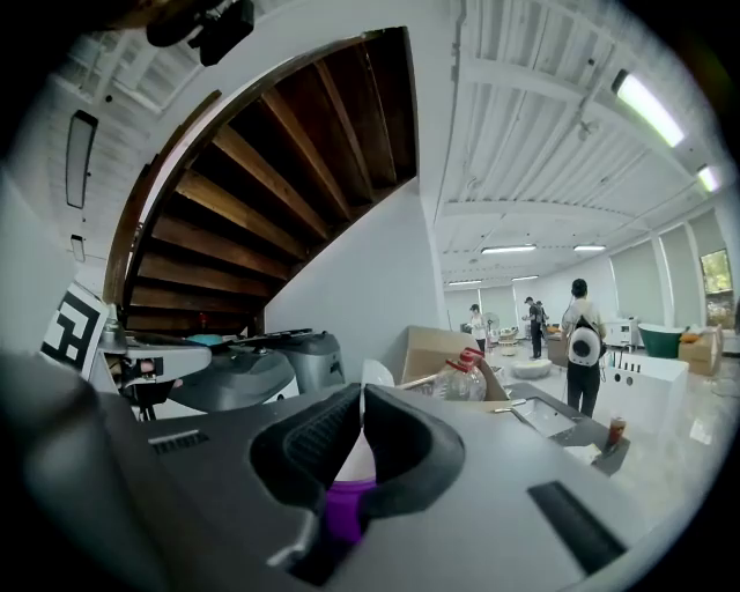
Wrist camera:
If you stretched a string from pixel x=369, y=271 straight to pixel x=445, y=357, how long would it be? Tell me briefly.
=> The distance separating pixel x=369, y=271 and pixel x=445, y=357 is roughly 92 centimeters.
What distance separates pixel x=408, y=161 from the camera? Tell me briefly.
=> Pixel x=408, y=161 appears at a camera distance of 129 centimeters.
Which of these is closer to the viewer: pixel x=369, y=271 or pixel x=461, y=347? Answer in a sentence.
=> When pixel x=369, y=271 and pixel x=461, y=347 are compared by distance to the camera, the closer is pixel x=461, y=347.
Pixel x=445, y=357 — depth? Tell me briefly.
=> The camera's distance to pixel x=445, y=357 comes out to 115 centimeters.
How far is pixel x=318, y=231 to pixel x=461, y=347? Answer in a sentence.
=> The direct distance between pixel x=318, y=231 and pixel x=461, y=347 works out to 145 centimeters.
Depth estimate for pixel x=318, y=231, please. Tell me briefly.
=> Pixel x=318, y=231 lies at roughly 135 centimeters from the camera.
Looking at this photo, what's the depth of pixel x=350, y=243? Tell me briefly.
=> The range from the camera to pixel x=350, y=243 is 153 centimeters.
